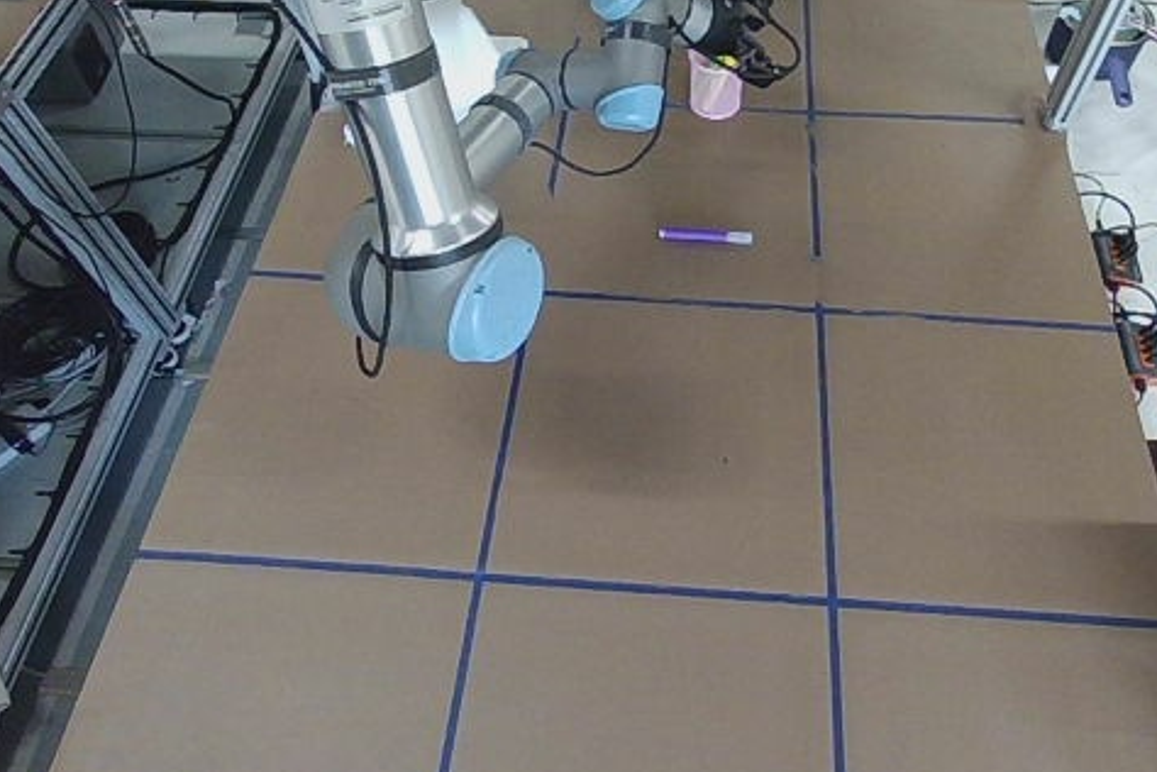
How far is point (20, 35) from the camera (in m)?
1.629
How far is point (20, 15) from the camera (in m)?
1.653
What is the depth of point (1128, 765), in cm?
91.5
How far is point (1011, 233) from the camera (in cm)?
132.3
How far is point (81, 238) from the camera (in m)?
1.809
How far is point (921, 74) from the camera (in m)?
1.528
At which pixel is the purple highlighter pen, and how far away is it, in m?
(694, 235), 1.308 m
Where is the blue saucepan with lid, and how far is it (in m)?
(1128, 42), 1.640 m
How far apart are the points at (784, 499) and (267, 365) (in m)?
0.693
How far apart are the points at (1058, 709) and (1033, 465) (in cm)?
28.7
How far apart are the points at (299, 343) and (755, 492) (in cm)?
63.6
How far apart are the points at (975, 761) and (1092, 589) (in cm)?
24.4
